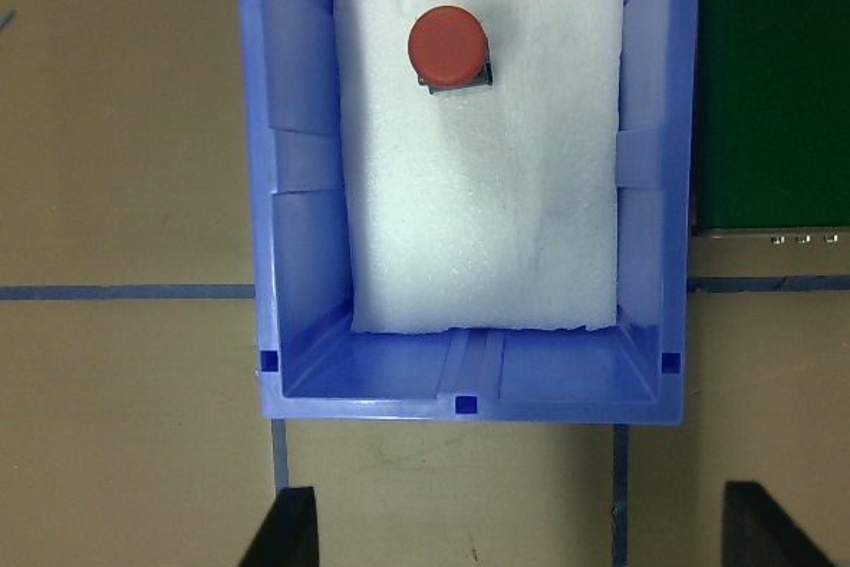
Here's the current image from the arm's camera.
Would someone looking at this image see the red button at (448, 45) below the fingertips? no
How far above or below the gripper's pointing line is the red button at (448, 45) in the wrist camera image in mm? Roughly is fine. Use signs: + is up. 144
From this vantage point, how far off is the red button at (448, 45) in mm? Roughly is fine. 321
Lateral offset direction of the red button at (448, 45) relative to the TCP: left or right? left
